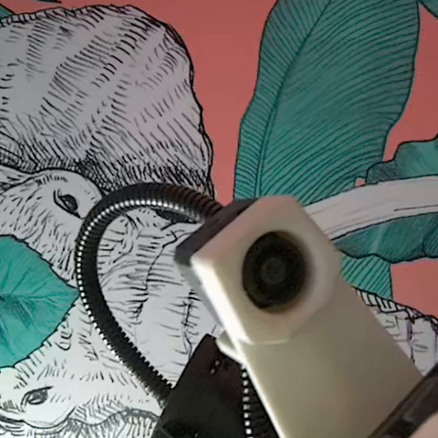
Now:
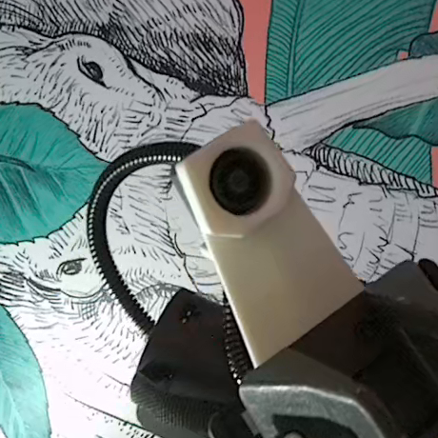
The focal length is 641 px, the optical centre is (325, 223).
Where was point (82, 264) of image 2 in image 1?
[48, 390]
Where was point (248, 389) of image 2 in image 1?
moved
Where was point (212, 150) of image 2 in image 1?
moved
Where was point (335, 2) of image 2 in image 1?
[297, 136]
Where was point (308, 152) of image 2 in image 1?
hidden
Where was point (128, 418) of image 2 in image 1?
out of view
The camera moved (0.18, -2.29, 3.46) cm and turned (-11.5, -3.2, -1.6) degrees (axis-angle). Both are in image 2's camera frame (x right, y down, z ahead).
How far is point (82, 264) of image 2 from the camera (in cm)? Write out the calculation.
Match in image 1: (48, 390)
Lens distortion: small, but non-square pixels can throw off triangulation
Depth by eye ≈ 77.8 cm
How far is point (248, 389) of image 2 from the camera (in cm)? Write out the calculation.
Match in image 1: it moved, so can't triangulate
Depth by eye ≈ 21.2 cm
